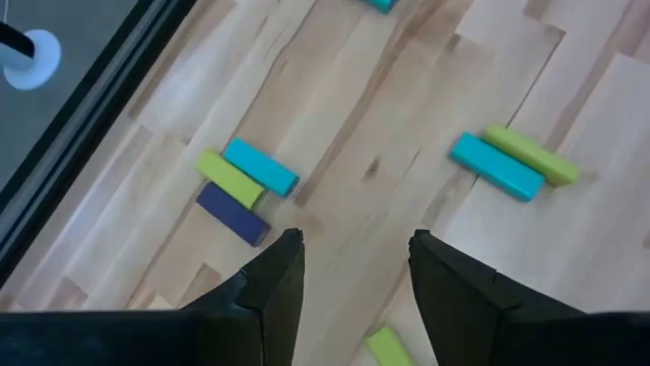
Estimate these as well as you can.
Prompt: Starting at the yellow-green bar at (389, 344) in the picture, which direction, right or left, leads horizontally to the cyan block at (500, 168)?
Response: Right

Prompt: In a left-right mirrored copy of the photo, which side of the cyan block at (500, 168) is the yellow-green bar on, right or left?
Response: Right

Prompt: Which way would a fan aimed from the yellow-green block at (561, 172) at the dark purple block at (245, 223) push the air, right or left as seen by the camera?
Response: Left

